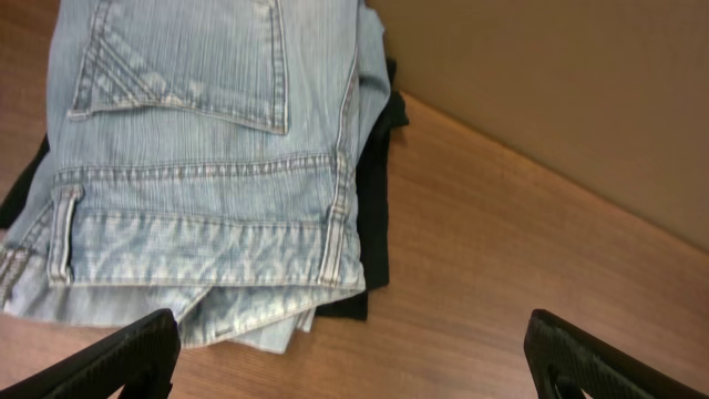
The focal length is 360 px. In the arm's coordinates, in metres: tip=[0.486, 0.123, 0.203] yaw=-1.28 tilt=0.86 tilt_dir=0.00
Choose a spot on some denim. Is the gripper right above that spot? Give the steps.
Denim: pixel (217, 95)
Spot straight below the gripper: (271, 330)
Gap right in the picture ≈ -0.054 m
Gap up in the picture ≈ 0.144 m
Picture right, in the arm's axes = (cos(yaw), sin(yaw)) = (cos(-1.28), sin(-1.28)) = (0.287, -0.958)
Picture up, in the arm's axes = (-sin(yaw), cos(yaw)) = (0.958, 0.287)
Move = gap right × picture right + gap up × picture up = -0.054 × (0.287, -0.958) + 0.144 × (0.958, 0.287) = (0.122, 0.093) m
New position = tip + move = (0.486, 0.123) + (0.122, 0.093) = (0.608, 0.216) m
Distance to move = √(0.122² + 0.093²) = 0.153 m
Lined up (within 0.02 m)? 0.153 ≥ 0.02, so no
